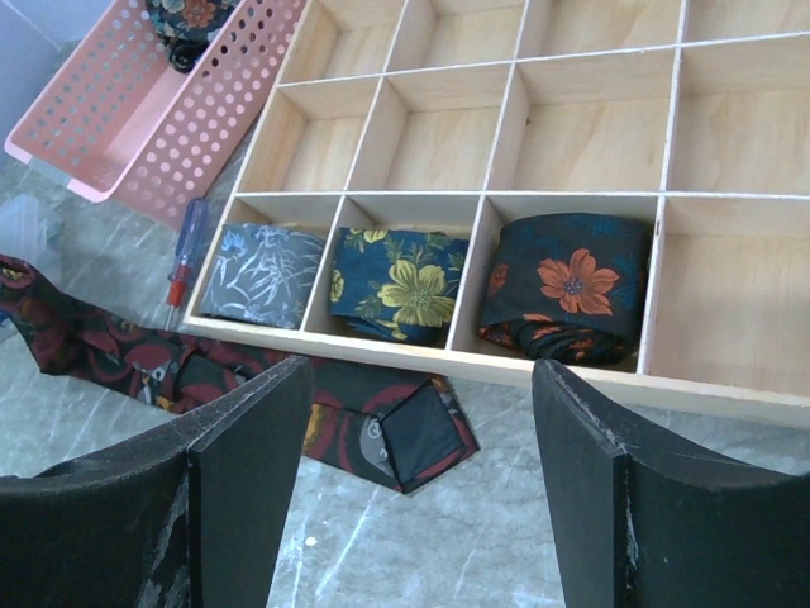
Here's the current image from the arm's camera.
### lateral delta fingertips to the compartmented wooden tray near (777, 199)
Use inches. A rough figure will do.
7 inches to the right

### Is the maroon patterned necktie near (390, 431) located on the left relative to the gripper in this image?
yes

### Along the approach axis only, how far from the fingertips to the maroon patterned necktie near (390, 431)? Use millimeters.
90 millimeters

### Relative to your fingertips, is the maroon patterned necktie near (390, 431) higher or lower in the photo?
lower

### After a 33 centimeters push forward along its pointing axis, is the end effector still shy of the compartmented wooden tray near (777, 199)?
no

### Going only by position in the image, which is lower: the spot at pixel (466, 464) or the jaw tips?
the spot at pixel (466, 464)

